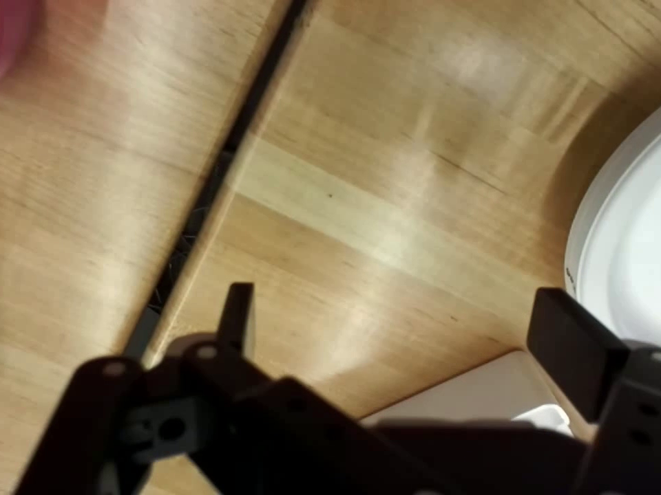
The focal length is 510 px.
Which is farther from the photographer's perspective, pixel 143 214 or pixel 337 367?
pixel 337 367

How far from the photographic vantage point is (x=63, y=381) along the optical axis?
276mm

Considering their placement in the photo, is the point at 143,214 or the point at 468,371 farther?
the point at 468,371

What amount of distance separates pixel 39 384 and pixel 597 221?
29.1 centimetres

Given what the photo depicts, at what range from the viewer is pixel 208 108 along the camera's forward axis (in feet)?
0.661

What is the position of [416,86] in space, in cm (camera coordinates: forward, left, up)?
(19.8, -3.3, 6.3)

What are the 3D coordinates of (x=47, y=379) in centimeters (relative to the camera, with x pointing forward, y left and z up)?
(27.5, 15.9, -7.5)

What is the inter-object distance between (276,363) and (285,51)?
0.516 feet

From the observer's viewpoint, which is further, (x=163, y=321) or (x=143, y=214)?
(x=163, y=321)

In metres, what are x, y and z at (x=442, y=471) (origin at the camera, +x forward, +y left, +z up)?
(0.083, -0.018, -0.036)

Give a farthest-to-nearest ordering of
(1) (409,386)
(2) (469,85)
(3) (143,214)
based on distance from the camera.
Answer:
1. (1) (409,386)
2. (3) (143,214)
3. (2) (469,85)

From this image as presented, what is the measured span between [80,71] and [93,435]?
160 millimetres

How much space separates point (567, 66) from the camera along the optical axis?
19.6 centimetres

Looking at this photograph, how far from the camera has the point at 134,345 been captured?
0.865 ft

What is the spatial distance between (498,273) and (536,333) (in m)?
0.081

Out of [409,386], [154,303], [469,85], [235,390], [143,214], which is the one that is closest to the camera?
[235,390]

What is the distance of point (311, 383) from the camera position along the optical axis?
275 millimetres

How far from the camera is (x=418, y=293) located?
24.7 cm

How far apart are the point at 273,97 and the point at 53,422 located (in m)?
0.146

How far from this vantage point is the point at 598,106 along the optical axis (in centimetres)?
20.4

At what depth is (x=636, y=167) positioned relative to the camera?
19.0cm

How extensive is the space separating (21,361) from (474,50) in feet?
0.894

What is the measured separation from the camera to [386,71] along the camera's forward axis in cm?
19.6
